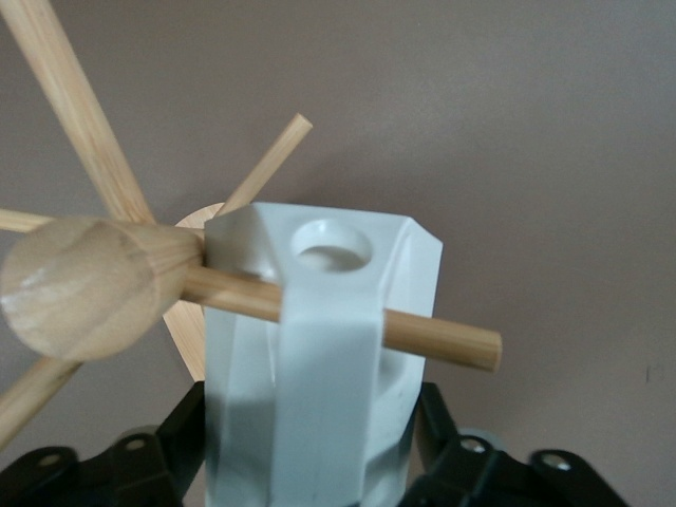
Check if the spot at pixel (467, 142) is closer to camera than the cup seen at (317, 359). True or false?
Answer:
False
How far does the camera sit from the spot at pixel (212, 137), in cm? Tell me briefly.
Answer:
In this image, the depth of the spot at pixel (212, 137) is roughly 35 centimetres.
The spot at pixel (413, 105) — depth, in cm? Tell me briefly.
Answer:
From where the picture was taken, the spot at pixel (413, 105) is about 39 centimetres away.
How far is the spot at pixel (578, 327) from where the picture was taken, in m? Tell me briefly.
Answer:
The camera is separated from the spot at pixel (578, 327) by 0.45 metres.
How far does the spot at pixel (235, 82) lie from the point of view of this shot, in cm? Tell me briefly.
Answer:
The z-distance from the camera to the spot at pixel (235, 82) is 35 centimetres.
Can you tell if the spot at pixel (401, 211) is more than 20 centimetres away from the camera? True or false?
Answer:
True
